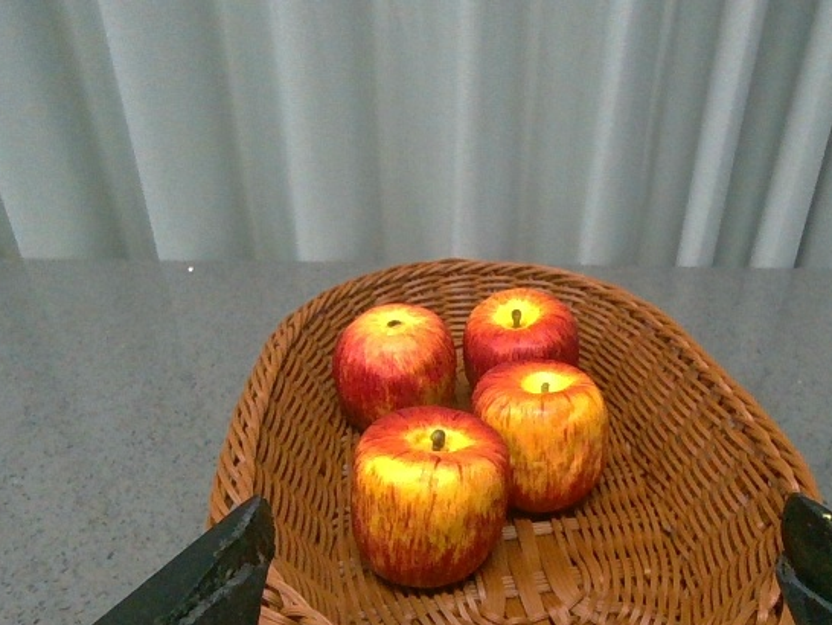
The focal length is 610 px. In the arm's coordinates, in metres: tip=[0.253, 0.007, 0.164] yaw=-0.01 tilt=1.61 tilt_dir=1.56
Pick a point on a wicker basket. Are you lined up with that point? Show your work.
Wicker basket: at (627, 610)
Going straight down, the gripper lands: below the image
Error right in the image: about 0.061 m
Error up in the image: about 0.095 m
Image right, in the arm's axes = (cos(yaw), sin(yaw)) = (cos(-0.01), sin(-0.01)) = (1.000, -0.010)
Image up, in the arm's axes = (-sin(yaw), cos(yaw)) = (0.010, 1.000)
Move = error right * image right + error up * image up = 0.061 * (1.000, -0.010) + 0.095 * (0.010, 1.000) = (0.062, 0.094) m
Goal = tip + move = (0.253, 0.007) + (0.062, 0.094) = (0.315, 0.101) m
Length of the move = sqrt(0.062^2 + 0.094^2) = 0.113 m
Lined up (within 0.02 m)? 0.113 >= 0.02, so no
